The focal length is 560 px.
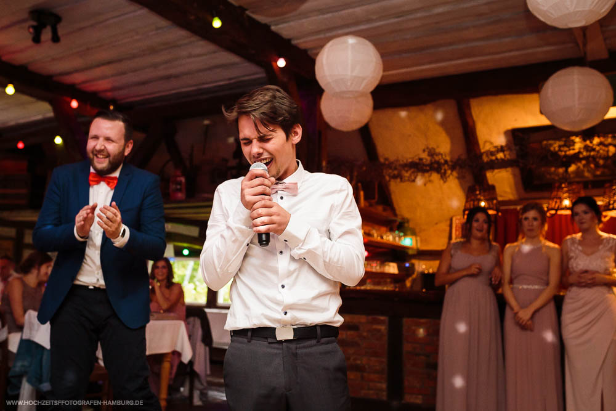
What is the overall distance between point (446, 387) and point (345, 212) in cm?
338

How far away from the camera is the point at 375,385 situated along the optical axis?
17.6 ft

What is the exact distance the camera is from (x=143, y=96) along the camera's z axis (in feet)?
23.3

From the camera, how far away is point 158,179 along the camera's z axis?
2.74 meters

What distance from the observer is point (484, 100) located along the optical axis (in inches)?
306

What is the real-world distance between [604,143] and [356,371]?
3277mm

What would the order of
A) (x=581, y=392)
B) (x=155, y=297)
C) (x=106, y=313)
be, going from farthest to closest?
(x=155, y=297) → (x=581, y=392) → (x=106, y=313)

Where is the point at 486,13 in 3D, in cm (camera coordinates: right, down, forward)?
(143, -154, 452)

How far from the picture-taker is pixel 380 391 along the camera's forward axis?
5.34 meters

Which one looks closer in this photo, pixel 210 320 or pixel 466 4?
pixel 466 4

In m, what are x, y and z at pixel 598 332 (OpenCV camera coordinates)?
(2.17, 0.95, 4.23)

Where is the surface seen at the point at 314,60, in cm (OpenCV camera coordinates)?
(7, -146, 571)

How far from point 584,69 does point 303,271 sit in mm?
3062

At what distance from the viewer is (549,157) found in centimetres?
567

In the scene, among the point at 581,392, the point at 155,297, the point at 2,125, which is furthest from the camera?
the point at 2,125

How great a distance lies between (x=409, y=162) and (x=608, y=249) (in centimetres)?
231

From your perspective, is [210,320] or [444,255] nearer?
[444,255]

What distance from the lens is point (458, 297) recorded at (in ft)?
15.5

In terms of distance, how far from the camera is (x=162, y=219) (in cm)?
263

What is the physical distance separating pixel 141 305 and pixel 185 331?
2899 millimetres

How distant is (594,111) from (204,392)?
4471 mm

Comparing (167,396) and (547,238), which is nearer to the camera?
(167,396)

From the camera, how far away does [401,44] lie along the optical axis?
16.9 ft
